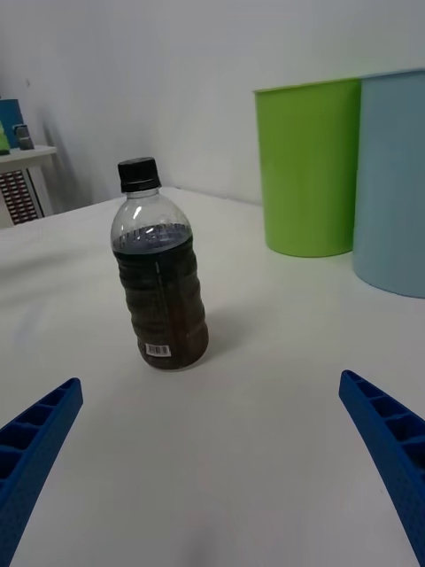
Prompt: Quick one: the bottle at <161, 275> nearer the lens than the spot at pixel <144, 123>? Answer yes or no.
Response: Yes

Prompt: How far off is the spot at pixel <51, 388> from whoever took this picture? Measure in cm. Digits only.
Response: 32.1

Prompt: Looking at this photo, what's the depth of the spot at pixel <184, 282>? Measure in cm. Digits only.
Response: 29.1

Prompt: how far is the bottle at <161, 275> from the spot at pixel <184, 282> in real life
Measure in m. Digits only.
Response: 0.023

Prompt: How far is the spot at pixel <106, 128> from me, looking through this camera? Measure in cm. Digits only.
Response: 125.6

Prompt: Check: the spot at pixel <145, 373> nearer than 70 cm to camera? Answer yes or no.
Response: Yes

